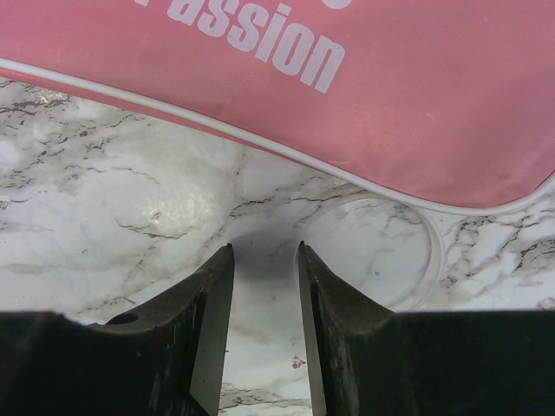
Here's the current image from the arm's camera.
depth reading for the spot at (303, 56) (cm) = 10.6
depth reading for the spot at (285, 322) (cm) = 16.6
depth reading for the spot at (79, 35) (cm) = 10.8
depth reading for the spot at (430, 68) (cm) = 10.8
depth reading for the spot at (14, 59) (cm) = 11.0
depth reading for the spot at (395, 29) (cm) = 10.5
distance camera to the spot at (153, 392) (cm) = 6.0
